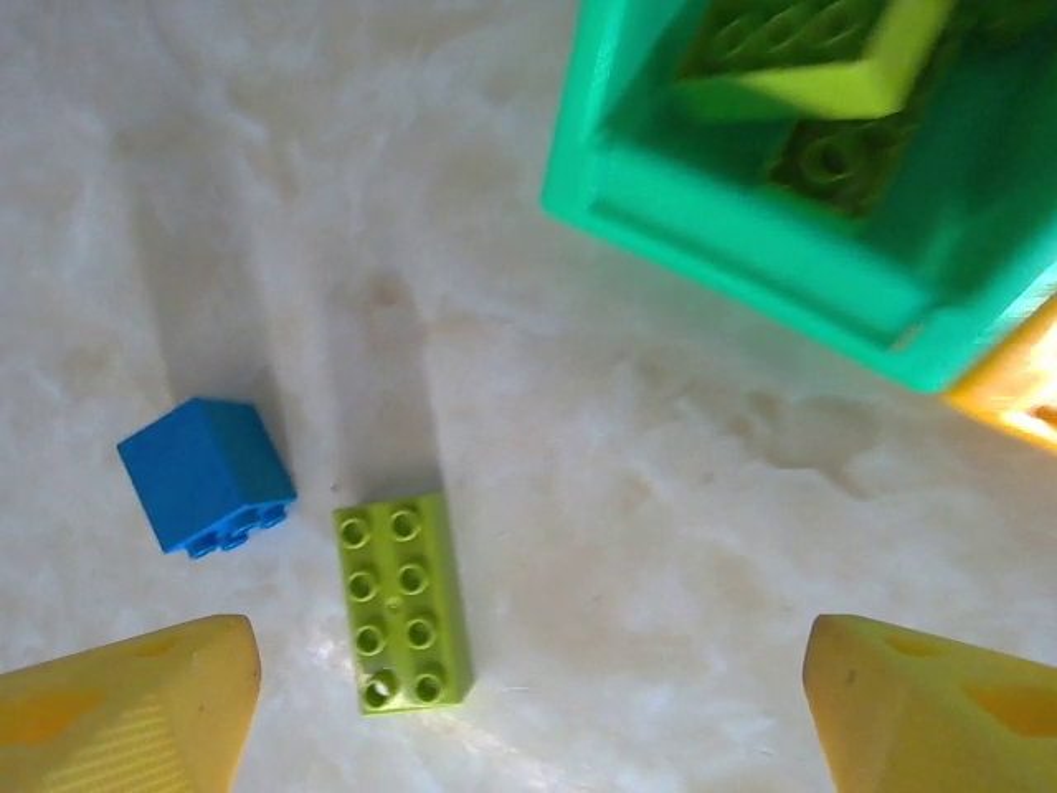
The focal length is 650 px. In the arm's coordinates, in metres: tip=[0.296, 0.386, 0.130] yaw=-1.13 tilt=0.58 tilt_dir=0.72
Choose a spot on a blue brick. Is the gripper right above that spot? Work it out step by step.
Blue brick: pixel (205, 476)
Where the gripper would land: (595, 551)
Error right in the image: about -0.115 m
Error up in the image: about 0.023 m
Image right, in the arm's axes = (cos(yaw), sin(yaw)) = (cos(-1.13), sin(-1.13)) = (0.427, -0.904)
Image up, in the arm's axes = (-sin(yaw), cos(yaw)) = (0.904, 0.427)
Move = error right * image right + error up * image up = -0.115 * (0.427, -0.904) + 0.023 * (0.904, 0.427) = (-0.028, 0.114) m
Target = tip + move = (0.296, 0.386) + (-0.028, 0.114) = (0.268, 0.500) m
Distance to move = sqrt((-0.028)^2 + 0.114^2) = 0.117 m
Lined up (within 0.02 m)? 0.117 >= 0.02, so no
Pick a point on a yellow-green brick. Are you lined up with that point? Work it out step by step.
Yellow-green brick: pixel (405, 603)
Where the gripper would land: (595, 551)
Error right in the image: about -0.057 m
Error up in the image: about -0.015 m
Image right, in the arm's axes = (cos(yaw), sin(yaw)) = (cos(-1.13), sin(-1.13)) = (0.427, -0.904)
Image up, in the arm's axes = (-sin(yaw), cos(yaw)) = (0.904, 0.427)
Move = error right * image right + error up * image up = -0.057 * (0.427, -0.904) + (-0.015) * (0.904, 0.427) = (-0.038, 0.045) m
Target = tip + move = (0.296, 0.386) + (-0.038, 0.045) = (0.258, 0.431) m
Distance to move = sqrt((-0.038)^2 + 0.045^2) = 0.059 m
Lined up (within 0.02 m)? 0.059 >= 0.02, so no
